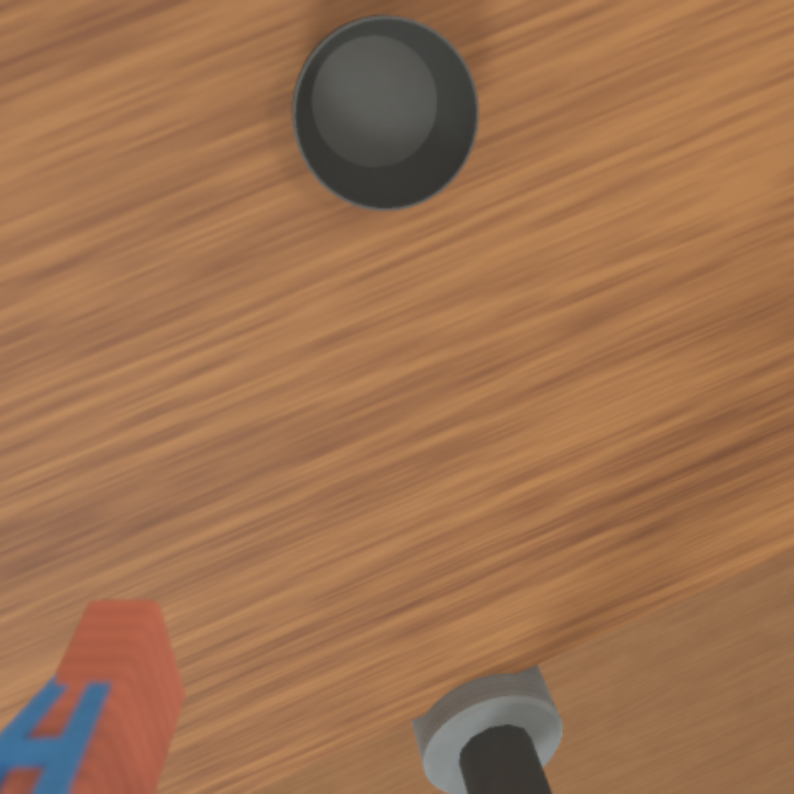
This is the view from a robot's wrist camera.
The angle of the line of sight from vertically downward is 32 deg.
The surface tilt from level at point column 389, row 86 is 0 deg.
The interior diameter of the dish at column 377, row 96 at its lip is 7cm.
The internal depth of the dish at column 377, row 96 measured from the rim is 3cm.
